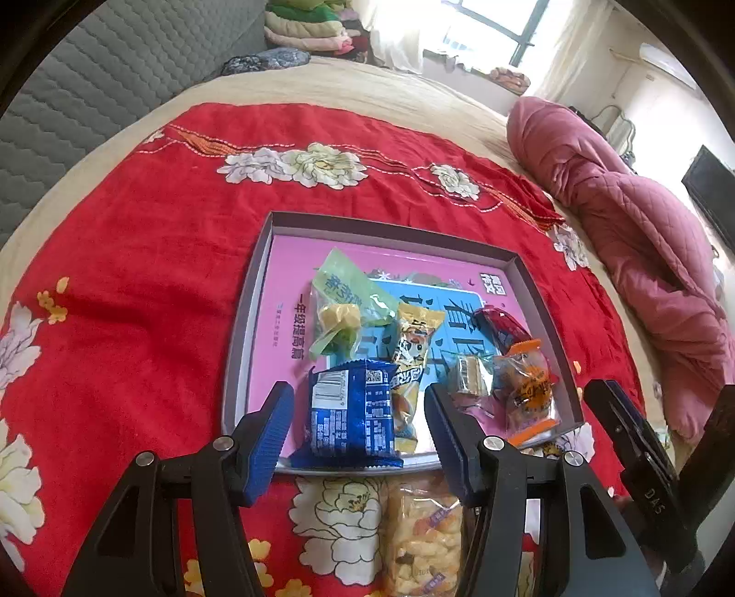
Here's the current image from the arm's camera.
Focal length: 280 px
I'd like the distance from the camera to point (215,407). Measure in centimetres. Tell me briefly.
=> Point (215,407) has a depth from the camera of 17.0 centimetres.
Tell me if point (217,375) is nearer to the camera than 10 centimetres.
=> No
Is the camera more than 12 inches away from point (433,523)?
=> No
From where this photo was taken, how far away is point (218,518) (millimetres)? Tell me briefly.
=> The depth of point (218,518) is 46 millimetres.
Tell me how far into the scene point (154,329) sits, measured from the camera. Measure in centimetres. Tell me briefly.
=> The range from the camera to point (154,329) is 18.4 centimetres.
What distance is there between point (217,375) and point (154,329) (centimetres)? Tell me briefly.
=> Straight-line distance, point (217,375) to point (154,329): 7.2 centimetres.
